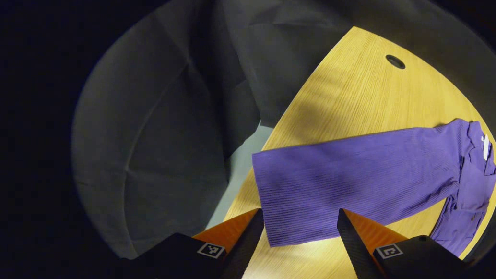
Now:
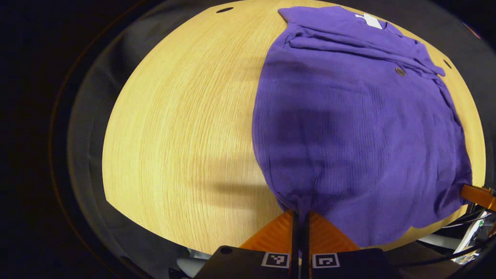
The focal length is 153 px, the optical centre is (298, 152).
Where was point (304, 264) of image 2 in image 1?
on the gripper
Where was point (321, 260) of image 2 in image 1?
on the gripper
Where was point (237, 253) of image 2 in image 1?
on the gripper
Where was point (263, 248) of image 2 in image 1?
on the gripper
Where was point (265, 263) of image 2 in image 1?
on the gripper
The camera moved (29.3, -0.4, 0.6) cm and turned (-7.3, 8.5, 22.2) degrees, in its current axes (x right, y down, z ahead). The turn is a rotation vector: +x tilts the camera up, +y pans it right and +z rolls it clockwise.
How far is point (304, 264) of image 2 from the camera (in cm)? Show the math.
In image 1: it moves with the camera, so can't triangulate
Depth ≈ 6.5 cm
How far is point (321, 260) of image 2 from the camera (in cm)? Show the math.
In image 1: it moves with the camera, so can't triangulate
Depth ≈ 6.1 cm
